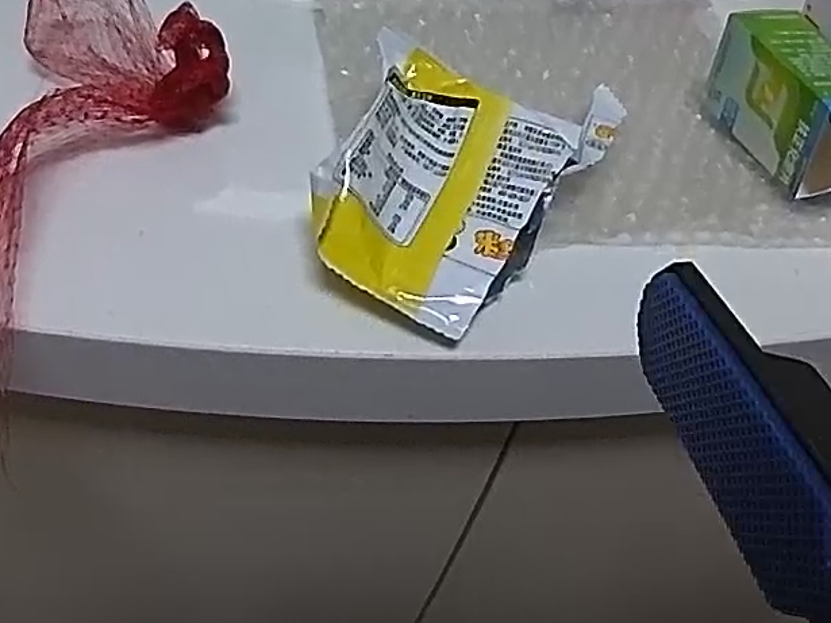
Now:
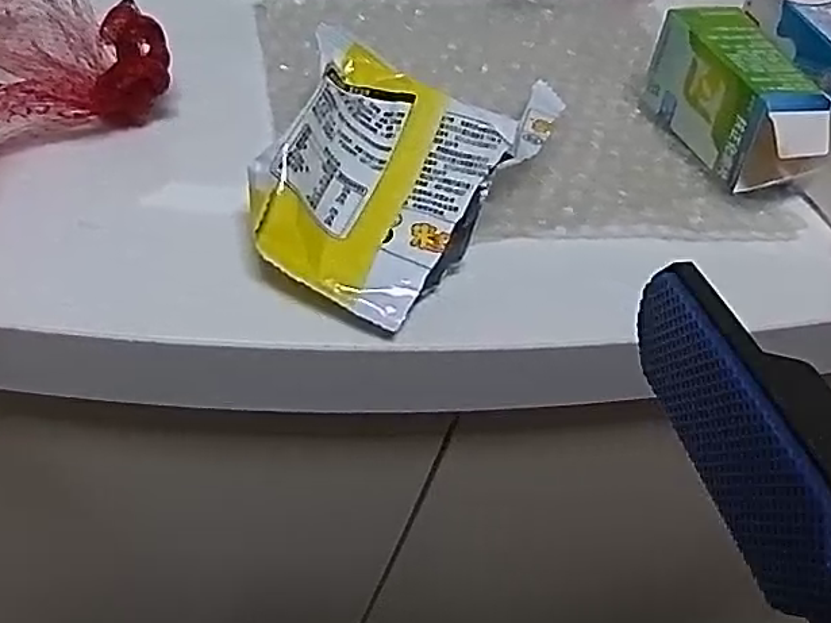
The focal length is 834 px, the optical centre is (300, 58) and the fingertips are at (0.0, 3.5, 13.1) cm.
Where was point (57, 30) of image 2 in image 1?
[114, 35]
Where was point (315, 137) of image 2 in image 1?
[378, 142]
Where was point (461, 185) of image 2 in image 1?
[525, 192]
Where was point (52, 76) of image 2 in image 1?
[109, 81]
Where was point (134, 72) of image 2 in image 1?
[193, 77]
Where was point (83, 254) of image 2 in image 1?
[140, 261]
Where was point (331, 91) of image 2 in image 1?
[394, 96]
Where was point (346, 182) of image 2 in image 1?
[409, 188]
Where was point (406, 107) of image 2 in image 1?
[469, 113]
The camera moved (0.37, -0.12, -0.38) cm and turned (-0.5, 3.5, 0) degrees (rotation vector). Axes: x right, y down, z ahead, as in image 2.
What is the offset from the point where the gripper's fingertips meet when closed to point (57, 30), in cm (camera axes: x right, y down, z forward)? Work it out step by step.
Same point in image 1: (114, 35)
Lens distortion: small
Corrected for the turn = (114, 35) rotated by (0.5, -3.5, 0) degrees = (60, 27)
Shift in x = 60 - 57 = 3 px, too small to triangulate
Estimated depth ≈ 34.1 cm
Right of the camera ≈ -10.3 cm
Down from the camera ≈ -1.2 cm
From the fingertips = (right, down, depth) - fingertips = (-10.3, -1.2, 34.1) - (0.0, 3.5, 13.1) = (-10.3, -4.7, 21.0) cm
Would closing now pinch that exact spot? no
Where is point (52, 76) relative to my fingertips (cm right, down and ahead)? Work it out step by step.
Same point in image 1: (109, 81)
Lens distortion: small
Corrected for the turn = (109, 81) rotated by (0.5, -3.5, 0) degrees = (55, 74)
Shift in x = 55 - 52 = 3 px, too small to triangulate
Estimated depth ≈ 33.6 cm
Right of the camera ≈ -10.4 cm
Down from the camera ≈ 0.8 cm
From the fingertips = (right, down, depth) - fingertips = (-10.4, 0.8, 33.6) - (0.0, 3.5, 13.1) = (-10.4, -2.7, 20.5) cm
Would closing now pinch that exact spot? no
